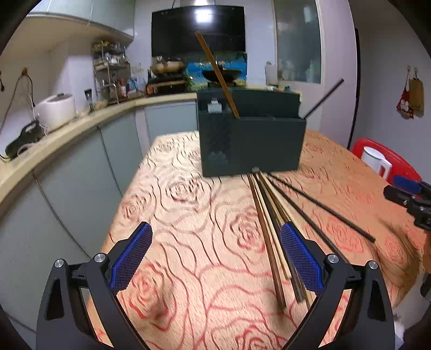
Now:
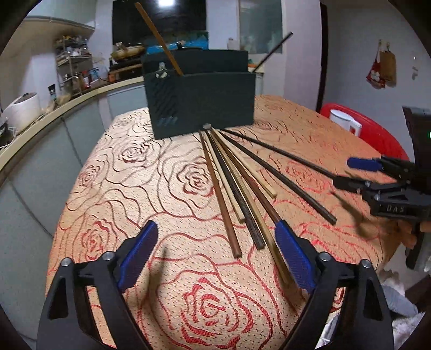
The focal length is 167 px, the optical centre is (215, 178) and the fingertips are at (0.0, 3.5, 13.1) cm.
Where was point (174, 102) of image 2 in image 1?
[228, 143]
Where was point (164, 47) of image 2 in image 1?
[223, 85]
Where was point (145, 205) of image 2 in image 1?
[200, 255]
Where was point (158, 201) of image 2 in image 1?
[213, 252]
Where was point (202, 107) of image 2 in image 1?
[253, 150]
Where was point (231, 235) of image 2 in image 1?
[279, 291]
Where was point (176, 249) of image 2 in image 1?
[232, 300]
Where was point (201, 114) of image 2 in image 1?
[251, 157]
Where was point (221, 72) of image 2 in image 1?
[275, 118]
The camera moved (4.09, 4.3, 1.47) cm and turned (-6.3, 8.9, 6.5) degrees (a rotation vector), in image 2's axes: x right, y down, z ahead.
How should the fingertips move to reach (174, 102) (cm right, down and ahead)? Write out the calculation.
Match in image 1: (228, 143)
Lens distortion: too large to triangulate
Estimated depth ≈ 26.1 cm
Right of the camera ≈ -7.0 cm
Down from the camera ≈ -13.3 cm
Offset = (right, down, depth) − fingertips = (-7.0, -13.3, 26.1) − (0.0, 3.5, 13.1) = (-7.0, -16.8, 13.0) cm
Would the fingertips close on that exact spot? no
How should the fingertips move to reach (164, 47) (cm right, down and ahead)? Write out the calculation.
Match in image 1: (223, 85)
Lens distortion: too large to triangulate
Estimated depth ≈ 18.4 cm
Right of the camera ≈ -7.6 cm
Down from the camera ≈ -19.8 cm
Offset = (right, down, depth) − fingertips = (-7.6, -19.8, 18.4) − (0.0, 3.5, 13.1) = (-7.6, -23.3, 5.3) cm
Would the fingertips close on that exact spot? no
